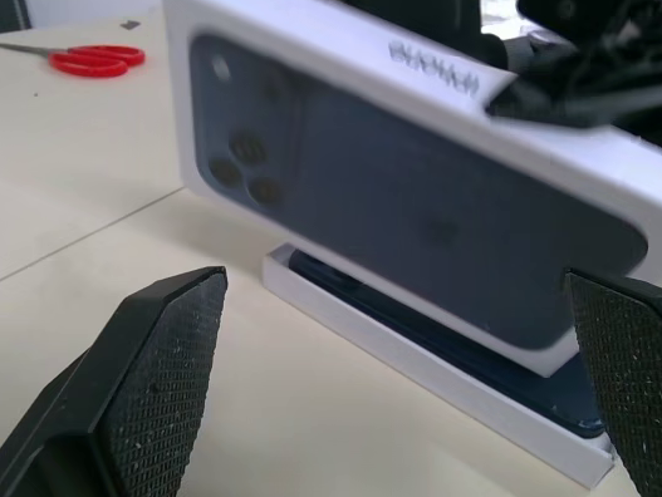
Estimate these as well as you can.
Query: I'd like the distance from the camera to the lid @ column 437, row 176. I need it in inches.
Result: About 6.0 inches from the camera.
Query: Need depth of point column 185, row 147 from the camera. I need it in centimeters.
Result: About 21.1 centimeters from the camera.
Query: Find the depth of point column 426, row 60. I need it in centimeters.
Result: Somewhere near 14.9 centimeters.
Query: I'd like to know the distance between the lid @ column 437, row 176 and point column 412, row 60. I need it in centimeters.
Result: approx 3.6 centimeters
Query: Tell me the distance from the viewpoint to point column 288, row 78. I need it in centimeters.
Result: It's 16.0 centimeters away.
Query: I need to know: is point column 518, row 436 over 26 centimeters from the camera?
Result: no
